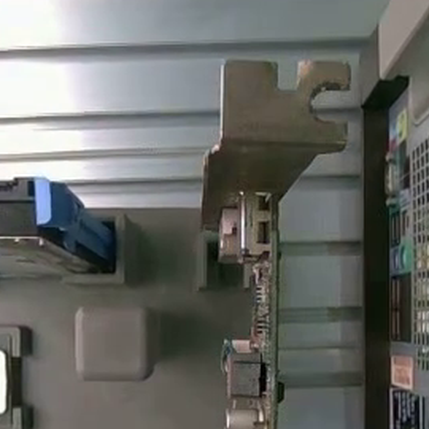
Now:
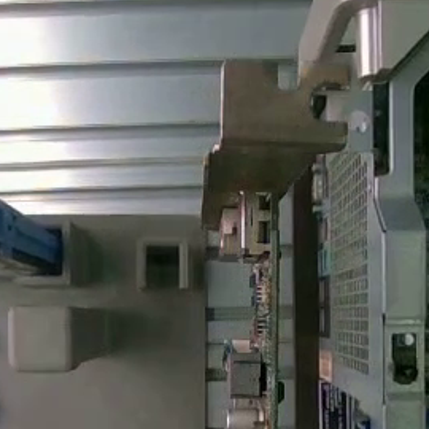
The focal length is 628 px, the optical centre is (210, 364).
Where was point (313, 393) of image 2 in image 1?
[385, 402]
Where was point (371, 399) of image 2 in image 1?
out of view
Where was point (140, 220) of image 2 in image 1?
[195, 213]
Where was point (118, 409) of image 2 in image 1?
[170, 419]
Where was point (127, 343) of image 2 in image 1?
[181, 348]
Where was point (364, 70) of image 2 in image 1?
out of view
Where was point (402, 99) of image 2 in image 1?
out of view
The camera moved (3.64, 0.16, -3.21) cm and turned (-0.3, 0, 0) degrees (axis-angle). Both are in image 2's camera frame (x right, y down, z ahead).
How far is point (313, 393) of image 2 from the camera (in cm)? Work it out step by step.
In image 1: (385, 402)
Lens distortion: small
Corrected for the turn = (385, 402) rotated by (0.3, 0, 0) degrees = (385, 399)
Disparity in x = 385 - 313 = 72 px
Pixels from centre = 385 - 210 = 175 px
Depth = (focal length * move right - pixels from centre * move ahead) / disparity = (628 * 3.64 - 175 * (-3.21)) / 72 = (2285.92 - (-561.75)) / 72 = 2847.67 / 72 = 39.6 cm
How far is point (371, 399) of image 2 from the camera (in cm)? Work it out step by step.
In image 1: out of view, so can't triangulate
Estimated depth: about 26.8 cm
